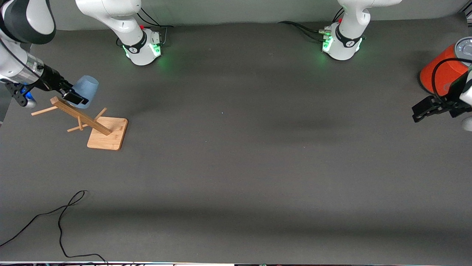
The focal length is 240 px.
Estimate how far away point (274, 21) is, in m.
1.33
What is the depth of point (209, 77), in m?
1.22
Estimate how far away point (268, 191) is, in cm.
101.7
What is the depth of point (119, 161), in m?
1.09
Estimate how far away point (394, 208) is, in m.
0.97
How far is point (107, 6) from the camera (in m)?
0.93
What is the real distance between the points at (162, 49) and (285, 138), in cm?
81.0
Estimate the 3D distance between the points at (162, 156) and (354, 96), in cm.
94.5
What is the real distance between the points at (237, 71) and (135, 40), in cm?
50.1
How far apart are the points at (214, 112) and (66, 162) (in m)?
0.71
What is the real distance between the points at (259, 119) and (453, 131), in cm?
86.0
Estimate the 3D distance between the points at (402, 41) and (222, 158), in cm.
110.8
